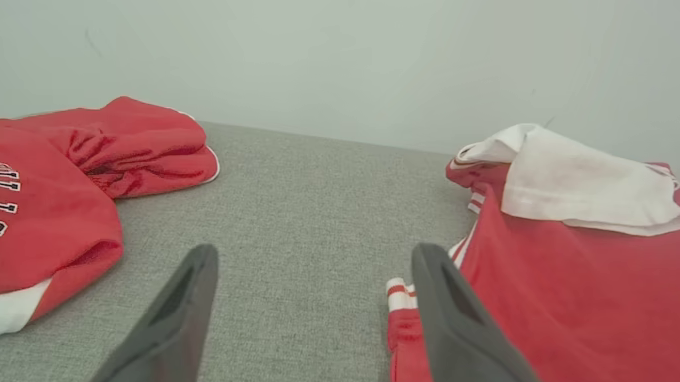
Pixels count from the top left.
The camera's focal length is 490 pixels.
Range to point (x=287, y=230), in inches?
11.8
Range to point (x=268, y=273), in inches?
10.2
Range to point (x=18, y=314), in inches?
7.8
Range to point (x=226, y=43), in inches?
23.5
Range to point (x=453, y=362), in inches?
3.1
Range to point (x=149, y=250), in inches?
10.4
